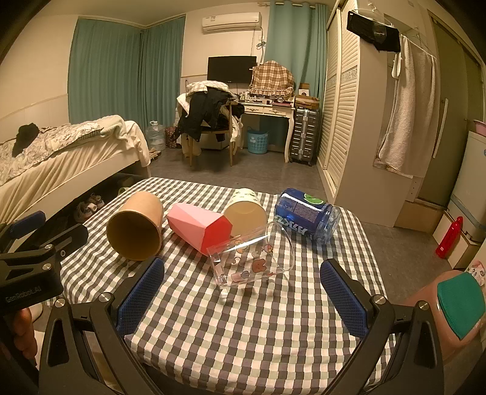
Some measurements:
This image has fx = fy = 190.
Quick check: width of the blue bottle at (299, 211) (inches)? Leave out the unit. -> 2.6
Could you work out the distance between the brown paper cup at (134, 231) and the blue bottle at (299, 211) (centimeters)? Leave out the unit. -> 28.3
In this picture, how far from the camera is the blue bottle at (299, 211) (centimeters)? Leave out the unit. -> 30.3
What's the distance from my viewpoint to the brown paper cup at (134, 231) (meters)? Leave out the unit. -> 0.279
